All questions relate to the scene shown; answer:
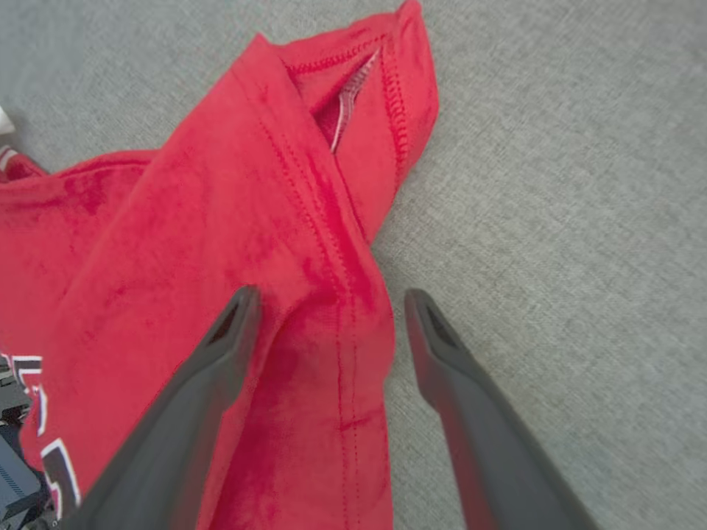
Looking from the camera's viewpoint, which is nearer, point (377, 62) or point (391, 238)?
point (377, 62)

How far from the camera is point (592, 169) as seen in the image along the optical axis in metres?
0.136

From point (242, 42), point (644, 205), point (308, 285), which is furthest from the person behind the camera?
point (242, 42)

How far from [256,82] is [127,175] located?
0.241ft

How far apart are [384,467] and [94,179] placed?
17.0 centimetres

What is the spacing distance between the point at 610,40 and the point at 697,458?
15.0 cm

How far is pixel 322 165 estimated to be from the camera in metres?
0.116

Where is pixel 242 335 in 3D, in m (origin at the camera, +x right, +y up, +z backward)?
(-0.026, -0.017, -0.084)

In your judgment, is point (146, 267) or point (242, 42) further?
point (242, 42)

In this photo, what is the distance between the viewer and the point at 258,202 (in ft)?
0.385

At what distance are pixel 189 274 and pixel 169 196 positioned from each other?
3.0cm

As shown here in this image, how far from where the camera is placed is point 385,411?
135 mm

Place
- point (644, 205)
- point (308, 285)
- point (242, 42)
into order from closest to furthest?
point (308, 285) < point (644, 205) < point (242, 42)

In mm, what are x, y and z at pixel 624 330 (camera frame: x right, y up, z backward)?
(93, -22, -131)

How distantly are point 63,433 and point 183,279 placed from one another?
7.4cm

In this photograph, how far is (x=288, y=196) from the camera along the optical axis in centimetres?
11.6

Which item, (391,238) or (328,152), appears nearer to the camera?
(328,152)

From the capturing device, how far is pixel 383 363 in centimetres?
12.6

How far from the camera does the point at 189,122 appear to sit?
12.6 centimetres

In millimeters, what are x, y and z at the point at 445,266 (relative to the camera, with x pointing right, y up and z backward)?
(35, 0, -141)

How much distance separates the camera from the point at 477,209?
0.461 ft

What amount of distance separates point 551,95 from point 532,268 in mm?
65

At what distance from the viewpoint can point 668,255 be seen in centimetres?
13.1
